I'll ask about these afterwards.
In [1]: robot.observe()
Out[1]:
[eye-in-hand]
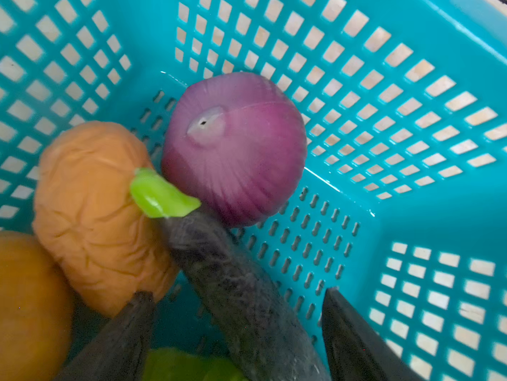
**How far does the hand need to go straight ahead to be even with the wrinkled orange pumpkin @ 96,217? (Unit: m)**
0.009 m

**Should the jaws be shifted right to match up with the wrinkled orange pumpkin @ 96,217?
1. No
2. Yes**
1

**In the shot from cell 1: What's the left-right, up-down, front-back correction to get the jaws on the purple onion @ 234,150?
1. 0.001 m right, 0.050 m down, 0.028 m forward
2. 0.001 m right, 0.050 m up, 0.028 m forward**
2

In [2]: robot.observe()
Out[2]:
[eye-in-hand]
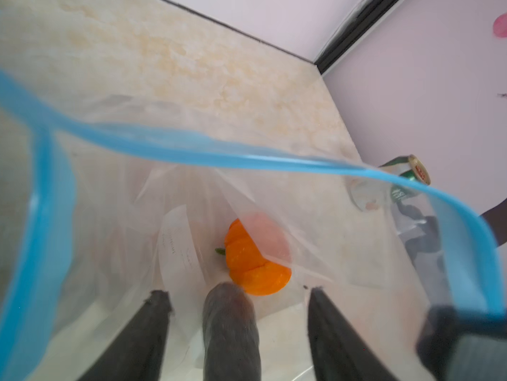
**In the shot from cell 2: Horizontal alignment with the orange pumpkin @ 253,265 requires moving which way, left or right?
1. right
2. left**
1

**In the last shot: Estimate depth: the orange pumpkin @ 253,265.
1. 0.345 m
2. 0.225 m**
2

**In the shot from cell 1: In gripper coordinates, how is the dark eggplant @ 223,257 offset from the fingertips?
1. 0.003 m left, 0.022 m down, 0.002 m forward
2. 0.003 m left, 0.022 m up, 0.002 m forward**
2

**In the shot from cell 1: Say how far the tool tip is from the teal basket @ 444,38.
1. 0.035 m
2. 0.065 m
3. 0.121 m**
3

